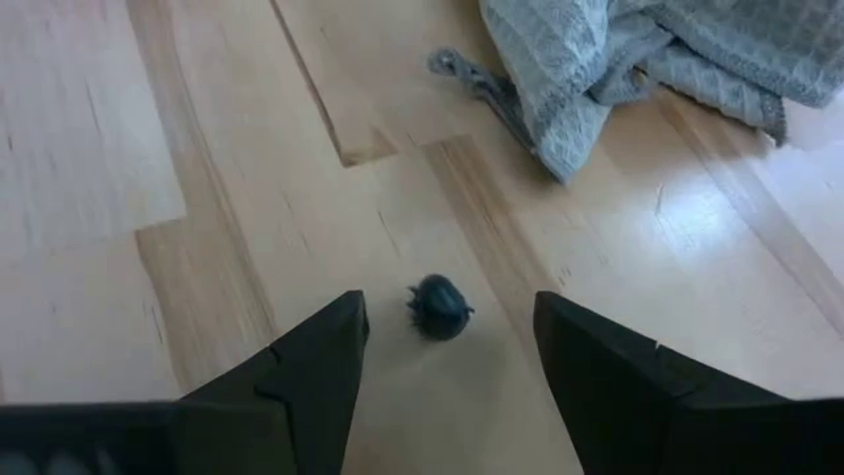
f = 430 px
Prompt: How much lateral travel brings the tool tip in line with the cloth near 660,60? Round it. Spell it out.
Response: right: eight centimetres

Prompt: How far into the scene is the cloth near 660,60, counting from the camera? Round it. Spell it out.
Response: sixteen centimetres

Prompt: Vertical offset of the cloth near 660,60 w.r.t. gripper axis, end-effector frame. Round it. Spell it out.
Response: up: six centimetres

